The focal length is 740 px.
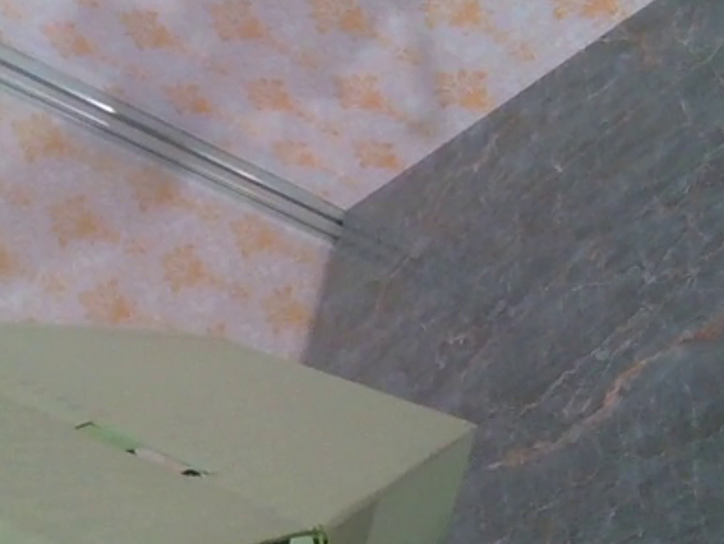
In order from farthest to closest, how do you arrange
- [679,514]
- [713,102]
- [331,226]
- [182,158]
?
[331,226] → [182,158] → [713,102] → [679,514]

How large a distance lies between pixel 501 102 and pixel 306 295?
333 millimetres

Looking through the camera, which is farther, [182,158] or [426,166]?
[182,158]

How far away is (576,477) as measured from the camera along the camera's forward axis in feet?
1.272

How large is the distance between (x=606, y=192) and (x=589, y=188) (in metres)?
0.018

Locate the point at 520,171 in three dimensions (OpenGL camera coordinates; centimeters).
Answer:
(11.9, 7.5, -56.8)

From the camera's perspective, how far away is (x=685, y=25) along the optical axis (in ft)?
1.538

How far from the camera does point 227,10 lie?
619 millimetres

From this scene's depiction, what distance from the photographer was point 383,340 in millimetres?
654

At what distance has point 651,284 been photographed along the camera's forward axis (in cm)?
40.2

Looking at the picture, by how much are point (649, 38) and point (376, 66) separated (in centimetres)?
22.6

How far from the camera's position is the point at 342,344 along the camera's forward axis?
28.84 inches

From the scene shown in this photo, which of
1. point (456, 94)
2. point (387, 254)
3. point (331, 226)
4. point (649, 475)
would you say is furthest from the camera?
point (331, 226)

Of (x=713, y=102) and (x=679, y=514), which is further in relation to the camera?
(x=713, y=102)

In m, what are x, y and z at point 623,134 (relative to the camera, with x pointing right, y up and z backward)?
(0.164, 0.086, -0.476)

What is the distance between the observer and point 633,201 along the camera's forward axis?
442 millimetres

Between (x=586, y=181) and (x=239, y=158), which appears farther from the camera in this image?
(x=239, y=158)

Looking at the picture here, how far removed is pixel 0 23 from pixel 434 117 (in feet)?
1.402

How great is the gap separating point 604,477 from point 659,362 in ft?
0.210

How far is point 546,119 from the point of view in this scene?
1.859 feet

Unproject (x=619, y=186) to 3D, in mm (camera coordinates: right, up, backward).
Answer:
(156, 51, -458)

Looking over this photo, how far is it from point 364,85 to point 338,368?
265 millimetres

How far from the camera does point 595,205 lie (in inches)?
18.60
